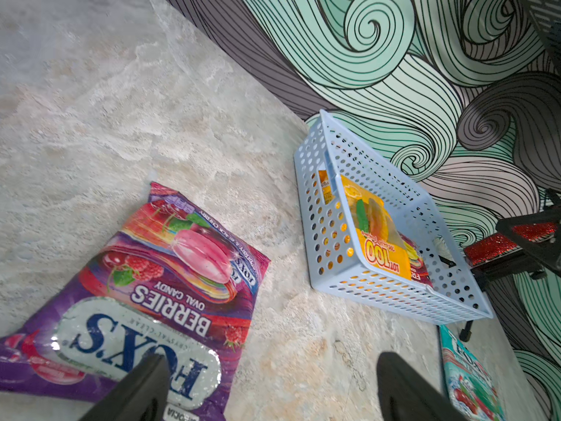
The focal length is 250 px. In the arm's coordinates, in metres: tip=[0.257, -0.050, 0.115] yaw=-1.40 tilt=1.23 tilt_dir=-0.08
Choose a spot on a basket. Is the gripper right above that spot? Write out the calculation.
Basket: pixel (434, 305)
Going straight down, the gripper lands at: (189, 392)
Offset right in the image ≈ 0.329 m
Offset up in the image ≈ 0.116 m
Image right, in the arm's axes = (cos(yaw), sin(yaw)) = (cos(-1.40), sin(-1.40)) = (0.170, -0.985)
Image up, in the arm's axes = (-sin(yaw), cos(yaw)) = (0.985, 0.170)
Move = offset right × image right + offset up × image up = 0.329 × (0.170, -0.985) + 0.116 × (0.985, 0.170) = (0.170, -0.304) m
New position = tip + move = (0.257, -0.050) + (0.170, -0.304) = (0.427, -0.354) m
Distance to move = √(0.170² + (-0.304)²) = 0.348 m
Lined up (within 0.02 m)? 0.348 ≥ 0.02, so no
